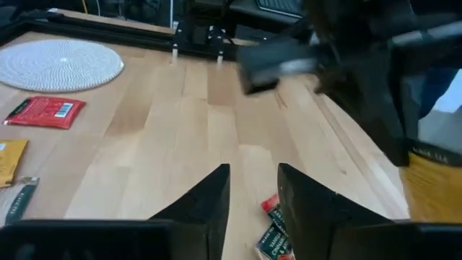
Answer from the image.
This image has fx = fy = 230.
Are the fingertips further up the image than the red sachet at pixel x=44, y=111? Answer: No.
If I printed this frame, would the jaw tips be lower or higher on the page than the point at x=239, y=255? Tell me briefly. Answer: In the frame, the jaw tips appear higher than the point at x=239, y=255.
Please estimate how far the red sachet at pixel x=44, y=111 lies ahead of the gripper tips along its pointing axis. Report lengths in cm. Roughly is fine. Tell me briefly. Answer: 21 centimetres ahead.
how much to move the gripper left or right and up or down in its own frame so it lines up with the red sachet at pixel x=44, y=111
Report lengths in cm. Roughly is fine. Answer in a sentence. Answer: The gripper should go 27 centimetres to the left and 3 centimetres down.
